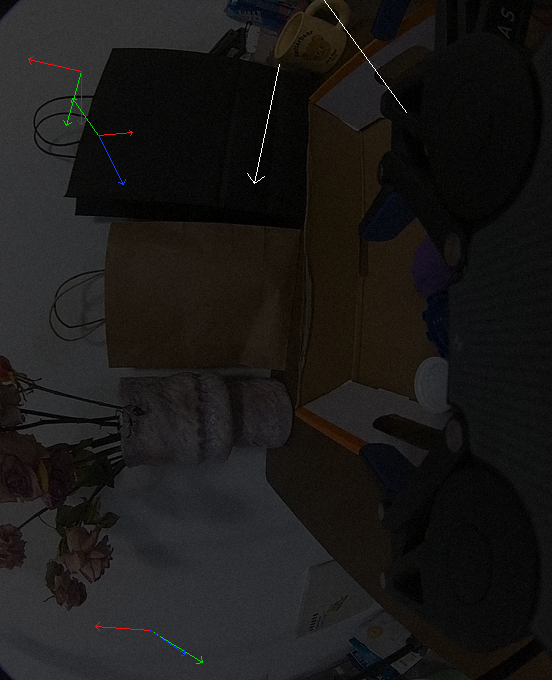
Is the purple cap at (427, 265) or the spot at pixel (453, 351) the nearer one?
the spot at pixel (453, 351)
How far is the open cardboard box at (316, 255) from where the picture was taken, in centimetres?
about 28.6cm
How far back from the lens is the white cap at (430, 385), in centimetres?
about 21.1cm
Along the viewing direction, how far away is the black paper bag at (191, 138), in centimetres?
about 32.9cm
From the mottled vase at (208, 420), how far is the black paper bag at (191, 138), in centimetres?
about 36.1cm
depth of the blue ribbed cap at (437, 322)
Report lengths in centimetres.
about 20.0cm
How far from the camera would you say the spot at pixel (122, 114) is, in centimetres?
about 28.7cm
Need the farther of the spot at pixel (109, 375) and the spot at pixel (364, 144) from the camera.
the spot at pixel (109, 375)
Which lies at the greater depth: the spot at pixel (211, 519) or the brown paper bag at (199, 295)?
the spot at pixel (211, 519)
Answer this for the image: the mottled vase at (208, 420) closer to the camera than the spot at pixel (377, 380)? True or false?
false
